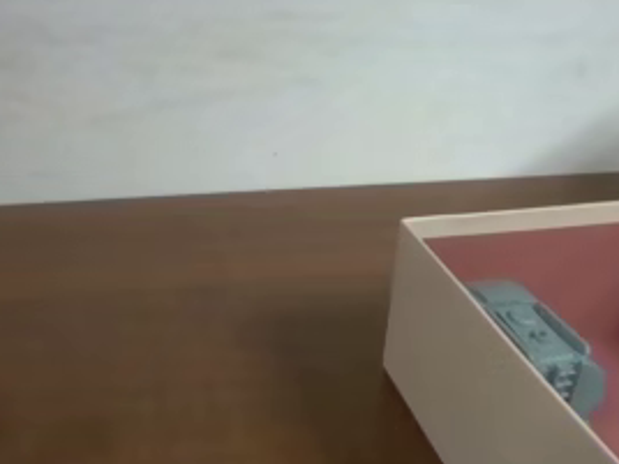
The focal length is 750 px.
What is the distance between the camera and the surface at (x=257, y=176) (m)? 0.641
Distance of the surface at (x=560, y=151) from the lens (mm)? 703
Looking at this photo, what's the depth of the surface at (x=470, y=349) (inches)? 12.8
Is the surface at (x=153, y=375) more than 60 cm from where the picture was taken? no
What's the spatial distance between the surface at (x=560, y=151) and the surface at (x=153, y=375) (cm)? 45.7
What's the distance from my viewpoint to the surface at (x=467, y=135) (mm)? 672
